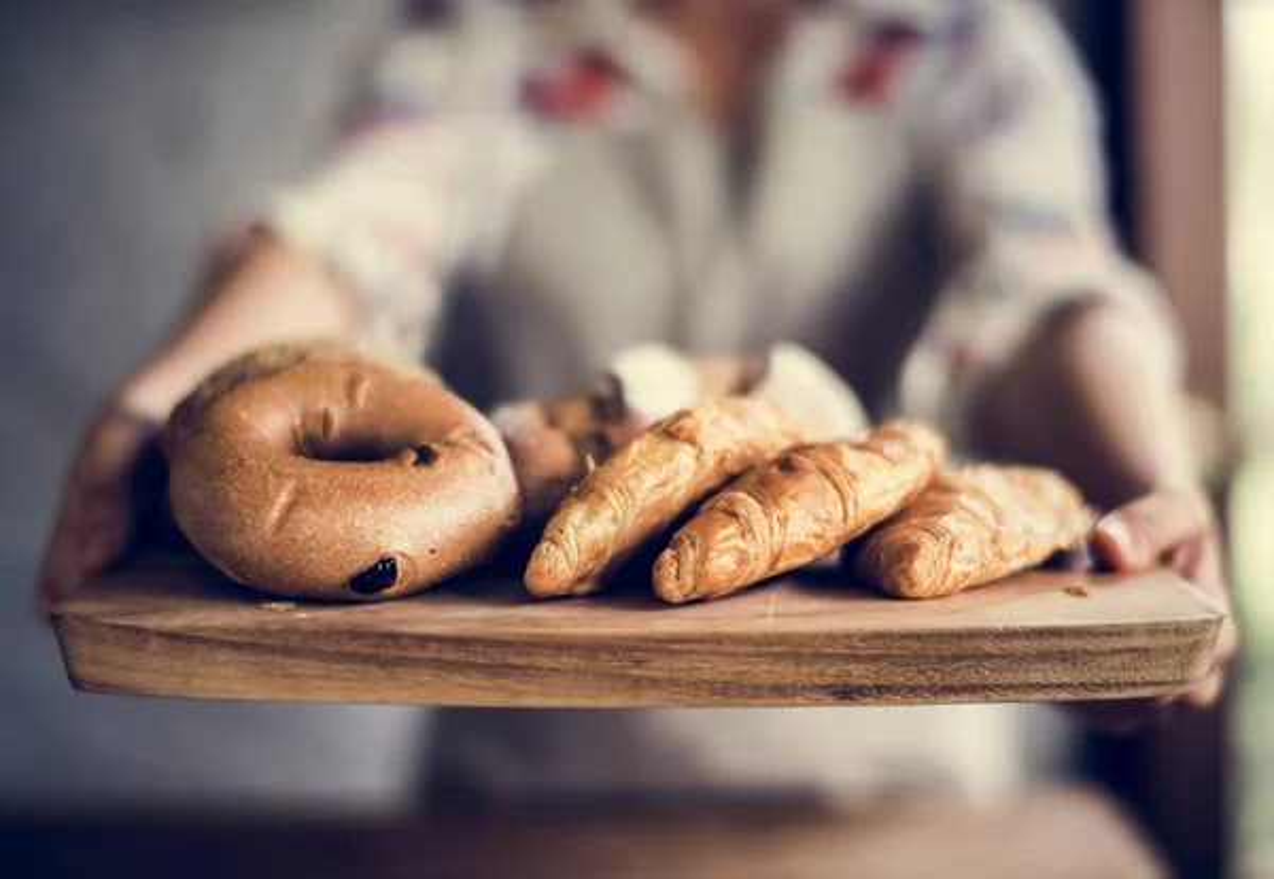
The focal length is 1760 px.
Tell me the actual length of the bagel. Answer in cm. 11.2
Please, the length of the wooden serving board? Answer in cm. 34.1
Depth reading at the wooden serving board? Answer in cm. 51.3
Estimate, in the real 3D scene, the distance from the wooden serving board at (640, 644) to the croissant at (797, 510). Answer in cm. 6.6
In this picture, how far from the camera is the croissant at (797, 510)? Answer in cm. 53.9
